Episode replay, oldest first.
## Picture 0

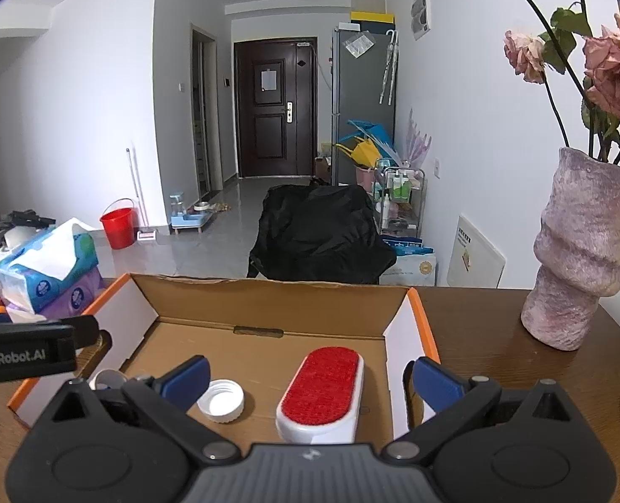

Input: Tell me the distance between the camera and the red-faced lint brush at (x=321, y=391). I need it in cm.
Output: Around 20.8 cm.
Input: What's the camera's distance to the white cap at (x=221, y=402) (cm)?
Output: Roughly 23.8 cm from the viewpoint.
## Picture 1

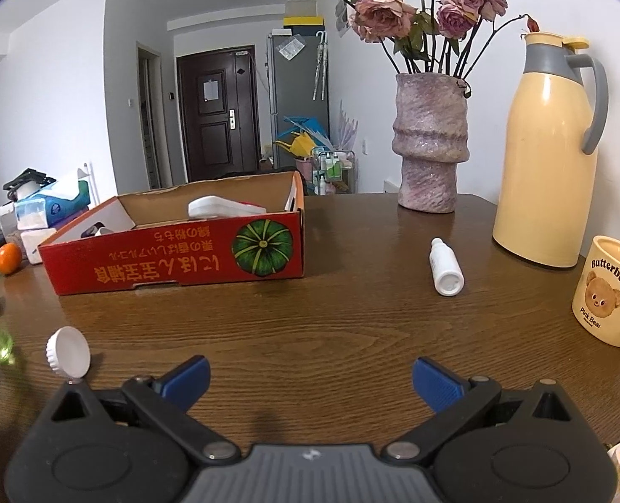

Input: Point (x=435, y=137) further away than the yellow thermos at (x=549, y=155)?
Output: yep
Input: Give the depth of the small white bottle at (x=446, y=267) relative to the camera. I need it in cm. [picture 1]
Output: I'd estimate 27.5 cm.
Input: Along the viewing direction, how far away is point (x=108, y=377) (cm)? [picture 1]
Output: Approximately 19.1 cm.
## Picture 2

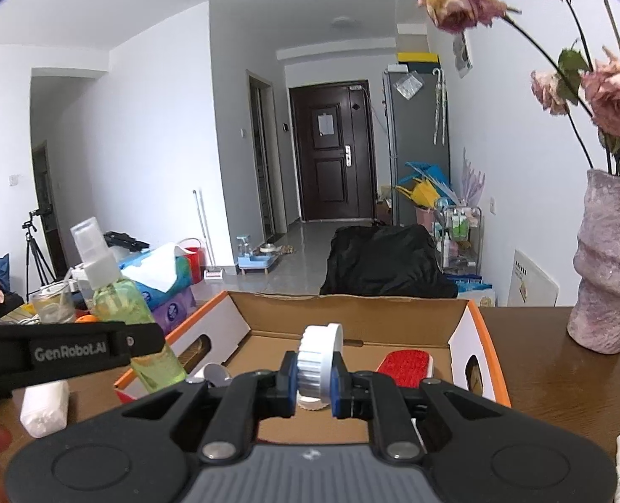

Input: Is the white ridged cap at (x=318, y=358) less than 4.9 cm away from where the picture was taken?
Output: nope
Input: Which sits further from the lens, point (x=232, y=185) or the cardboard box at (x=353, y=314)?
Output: It would be point (x=232, y=185).
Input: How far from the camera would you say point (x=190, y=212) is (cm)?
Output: Roughly 279.1 cm from the viewpoint.
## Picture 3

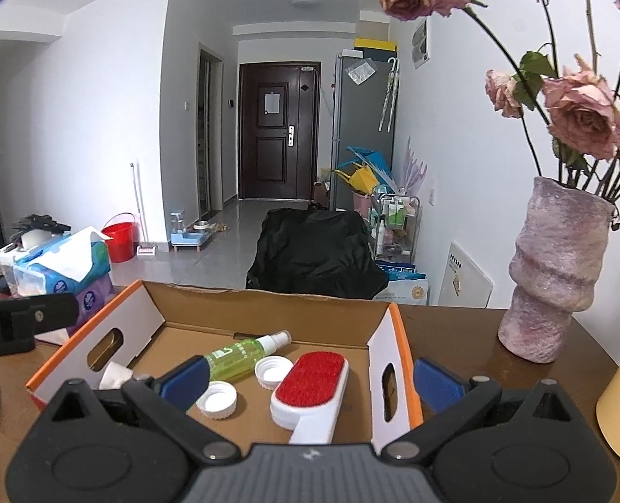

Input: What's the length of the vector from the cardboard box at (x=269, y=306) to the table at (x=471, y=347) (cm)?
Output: Estimated: 27.9 cm.
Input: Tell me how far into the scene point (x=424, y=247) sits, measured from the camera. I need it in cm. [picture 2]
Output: Roughly 139.2 cm from the viewpoint.
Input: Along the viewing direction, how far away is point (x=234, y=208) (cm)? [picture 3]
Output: The camera is 413.7 cm from point (x=234, y=208).
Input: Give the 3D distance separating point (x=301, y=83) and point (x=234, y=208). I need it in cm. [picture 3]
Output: approx 206.5 cm
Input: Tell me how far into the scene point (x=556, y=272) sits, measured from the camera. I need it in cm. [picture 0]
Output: Somewhere near 27.9 cm.
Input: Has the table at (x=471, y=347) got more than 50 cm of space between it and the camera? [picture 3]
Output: nope
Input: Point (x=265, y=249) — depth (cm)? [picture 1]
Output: 30.1 cm from the camera.
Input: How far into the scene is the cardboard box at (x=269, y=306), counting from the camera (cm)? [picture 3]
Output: About 36.8 cm.
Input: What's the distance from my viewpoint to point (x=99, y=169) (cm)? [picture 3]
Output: About 238.2 cm from the camera.
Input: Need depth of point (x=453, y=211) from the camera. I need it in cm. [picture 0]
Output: Around 136.2 cm.
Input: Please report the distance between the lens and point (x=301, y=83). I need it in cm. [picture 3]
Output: Close to 408.1 cm.
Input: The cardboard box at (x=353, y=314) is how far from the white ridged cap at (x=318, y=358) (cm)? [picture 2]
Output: 27.6 cm or so.
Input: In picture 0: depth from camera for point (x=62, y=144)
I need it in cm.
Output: That's 221.5 cm.
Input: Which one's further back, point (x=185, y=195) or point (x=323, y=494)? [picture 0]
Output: Point (x=185, y=195) is further.
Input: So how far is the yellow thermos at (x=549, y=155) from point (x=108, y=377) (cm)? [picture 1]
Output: My estimate is 50.2 cm.
